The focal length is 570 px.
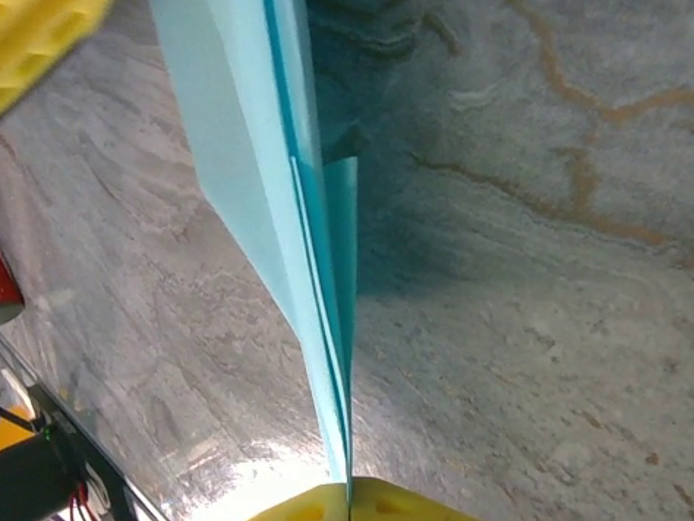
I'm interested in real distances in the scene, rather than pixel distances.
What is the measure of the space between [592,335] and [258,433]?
0.12m

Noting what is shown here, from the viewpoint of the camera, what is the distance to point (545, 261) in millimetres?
86

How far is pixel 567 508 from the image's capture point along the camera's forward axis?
9.5cm

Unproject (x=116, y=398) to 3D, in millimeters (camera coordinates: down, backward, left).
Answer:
(76, -306, 126)

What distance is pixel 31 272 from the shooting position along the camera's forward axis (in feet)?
1.23

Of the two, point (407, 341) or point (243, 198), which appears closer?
point (407, 341)

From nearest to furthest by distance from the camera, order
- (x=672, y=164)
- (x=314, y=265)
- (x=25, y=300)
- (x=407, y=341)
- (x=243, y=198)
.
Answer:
(x=672, y=164) → (x=314, y=265) → (x=407, y=341) → (x=243, y=198) → (x=25, y=300)

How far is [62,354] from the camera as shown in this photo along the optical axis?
382 mm

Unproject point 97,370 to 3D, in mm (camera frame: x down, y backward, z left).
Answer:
(63, -319, 141)

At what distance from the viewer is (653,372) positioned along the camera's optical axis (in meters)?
0.08

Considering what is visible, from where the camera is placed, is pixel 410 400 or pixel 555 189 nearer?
pixel 555 189

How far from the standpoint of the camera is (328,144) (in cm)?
11.5

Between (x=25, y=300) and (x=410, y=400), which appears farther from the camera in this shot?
(x=25, y=300)

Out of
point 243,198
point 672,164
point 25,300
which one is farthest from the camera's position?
point 25,300

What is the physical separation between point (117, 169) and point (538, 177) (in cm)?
16.6

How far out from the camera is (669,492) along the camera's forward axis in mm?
80

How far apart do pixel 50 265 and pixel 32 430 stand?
0.798 feet

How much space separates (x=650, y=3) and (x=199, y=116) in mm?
109

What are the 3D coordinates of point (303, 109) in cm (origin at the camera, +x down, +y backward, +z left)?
(-2.4, -9.3, 0.7)

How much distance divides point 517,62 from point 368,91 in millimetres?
30

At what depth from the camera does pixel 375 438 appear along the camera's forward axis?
0.13 m

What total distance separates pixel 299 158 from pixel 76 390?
1.153 ft

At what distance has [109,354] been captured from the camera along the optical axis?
0.29 metres
